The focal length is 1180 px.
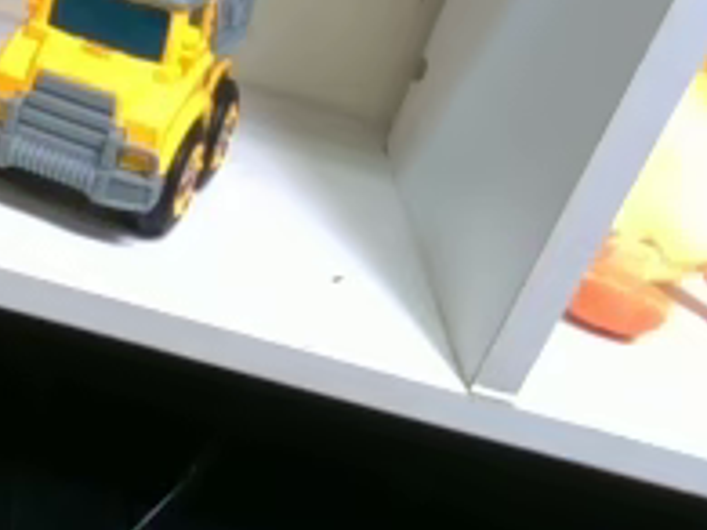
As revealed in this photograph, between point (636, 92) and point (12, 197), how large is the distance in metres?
0.156

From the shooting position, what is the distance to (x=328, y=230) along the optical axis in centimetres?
37.7

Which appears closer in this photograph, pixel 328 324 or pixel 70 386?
pixel 328 324

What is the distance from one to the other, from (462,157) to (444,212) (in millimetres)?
17

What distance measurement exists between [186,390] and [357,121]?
4.99 inches

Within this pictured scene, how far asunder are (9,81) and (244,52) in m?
0.186

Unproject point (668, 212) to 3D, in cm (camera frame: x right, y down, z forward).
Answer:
(9.2, -1.4, 40.2)

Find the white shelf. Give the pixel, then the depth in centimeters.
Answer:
(338, 310), 33.0 centimeters

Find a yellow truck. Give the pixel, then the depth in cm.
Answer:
(103, 70), 30.2 cm

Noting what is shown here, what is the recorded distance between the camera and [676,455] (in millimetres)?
339

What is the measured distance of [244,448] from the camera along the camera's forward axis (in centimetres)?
41.9

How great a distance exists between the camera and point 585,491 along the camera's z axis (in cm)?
47.9

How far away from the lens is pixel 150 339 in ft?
0.985

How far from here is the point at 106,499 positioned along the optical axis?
36.4cm

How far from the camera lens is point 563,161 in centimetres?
31.4

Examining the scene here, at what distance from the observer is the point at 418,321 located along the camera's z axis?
0.344m

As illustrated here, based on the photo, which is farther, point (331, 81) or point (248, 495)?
point (331, 81)

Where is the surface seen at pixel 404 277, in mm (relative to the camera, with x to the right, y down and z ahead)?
(13, 4, 366)

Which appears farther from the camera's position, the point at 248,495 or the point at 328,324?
the point at 248,495
